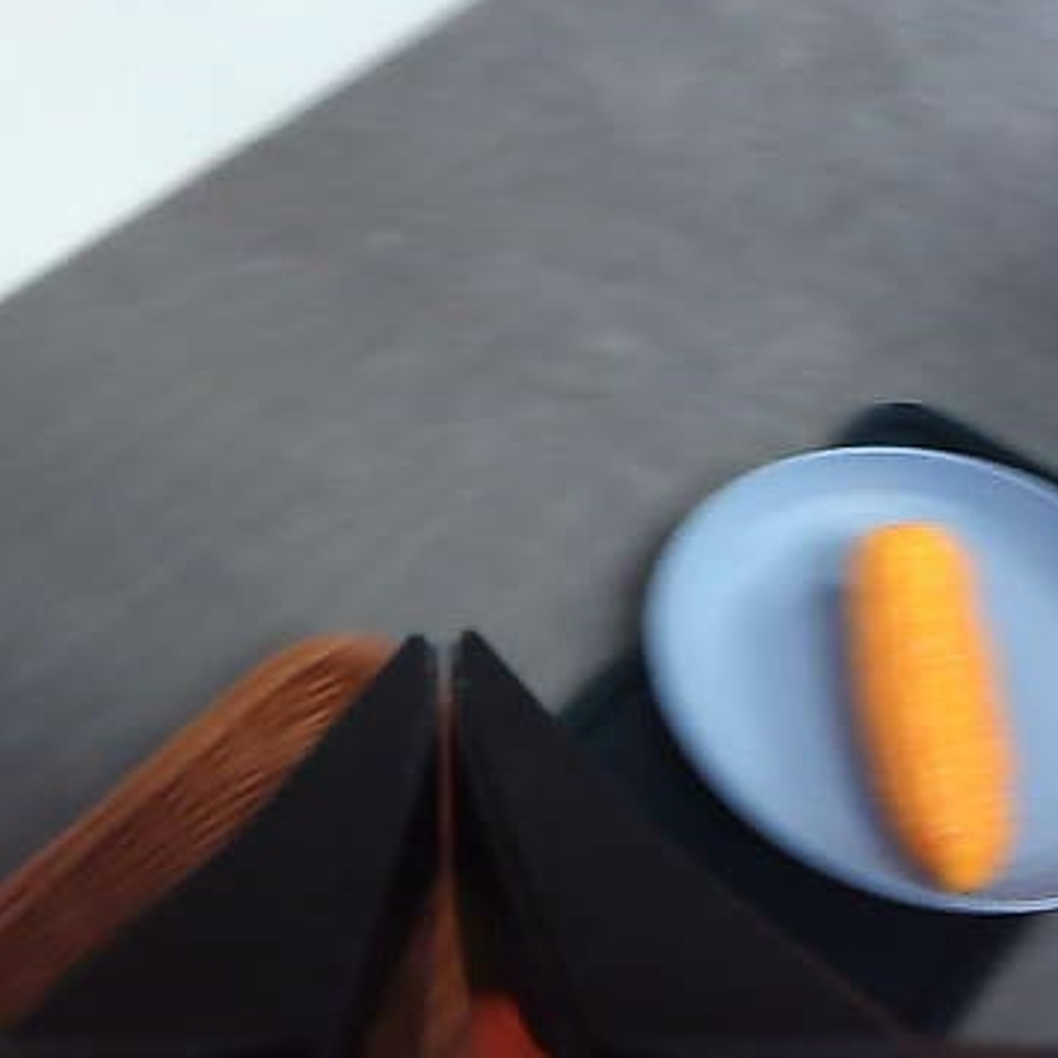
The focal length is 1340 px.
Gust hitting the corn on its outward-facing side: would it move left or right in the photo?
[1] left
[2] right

1

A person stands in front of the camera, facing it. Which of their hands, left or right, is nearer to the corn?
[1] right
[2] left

2

